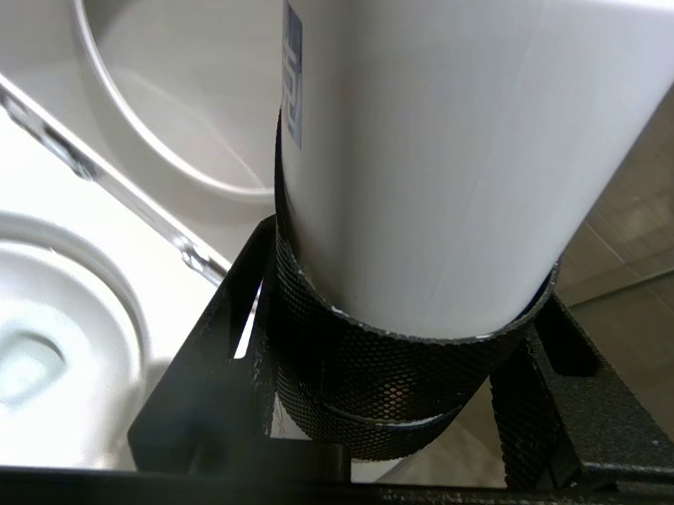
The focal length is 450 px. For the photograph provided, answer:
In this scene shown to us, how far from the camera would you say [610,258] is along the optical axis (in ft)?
1.978

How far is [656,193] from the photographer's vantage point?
0.527 meters

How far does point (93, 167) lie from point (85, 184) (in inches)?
1.05

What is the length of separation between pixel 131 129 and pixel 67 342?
0.971 feet

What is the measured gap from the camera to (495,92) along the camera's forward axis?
49 mm

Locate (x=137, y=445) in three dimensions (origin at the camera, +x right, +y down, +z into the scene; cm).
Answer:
(-3.0, 2.9, 6.8)

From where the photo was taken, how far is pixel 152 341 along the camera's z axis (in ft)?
1.437

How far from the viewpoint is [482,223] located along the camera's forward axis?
0.200 ft

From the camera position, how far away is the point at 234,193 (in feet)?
1.292

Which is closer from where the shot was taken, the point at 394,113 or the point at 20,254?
the point at 394,113

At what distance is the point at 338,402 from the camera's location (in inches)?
3.65

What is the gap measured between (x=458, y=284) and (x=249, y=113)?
32.3 cm

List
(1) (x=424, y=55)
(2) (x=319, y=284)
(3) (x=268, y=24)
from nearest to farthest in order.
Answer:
(1) (x=424, y=55) → (2) (x=319, y=284) → (3) (x=268, y=24)

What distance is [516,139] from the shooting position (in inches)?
2.08

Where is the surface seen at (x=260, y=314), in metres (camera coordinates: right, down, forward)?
(-0.016, 0.013, 0.094)

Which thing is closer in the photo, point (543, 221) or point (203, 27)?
point (543, 221)

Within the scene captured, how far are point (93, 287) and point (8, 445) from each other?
7.43 inches

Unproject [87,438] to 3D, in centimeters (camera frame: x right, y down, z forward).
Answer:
(-25.4, 18.9, 45.3)

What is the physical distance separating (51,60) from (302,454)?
1.441 feet

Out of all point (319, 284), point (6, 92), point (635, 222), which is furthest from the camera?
point (635, 222)

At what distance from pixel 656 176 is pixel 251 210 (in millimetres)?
462

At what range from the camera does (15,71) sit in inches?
15.94

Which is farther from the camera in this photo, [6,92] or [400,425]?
[6,92]
